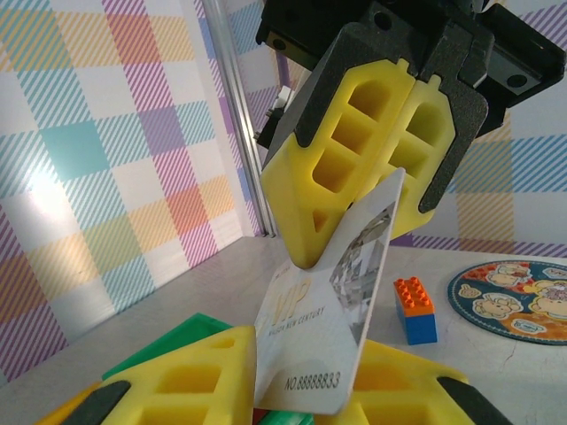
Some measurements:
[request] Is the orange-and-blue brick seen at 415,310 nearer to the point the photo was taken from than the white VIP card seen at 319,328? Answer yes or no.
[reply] no
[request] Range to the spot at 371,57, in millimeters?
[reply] 96 mm
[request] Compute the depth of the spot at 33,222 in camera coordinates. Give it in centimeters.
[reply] 54.2 cm
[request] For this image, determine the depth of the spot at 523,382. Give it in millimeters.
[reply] 320 mm
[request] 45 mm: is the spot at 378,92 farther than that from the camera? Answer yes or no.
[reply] yes
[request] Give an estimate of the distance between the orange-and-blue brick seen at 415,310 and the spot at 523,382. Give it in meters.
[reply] 0.110 m
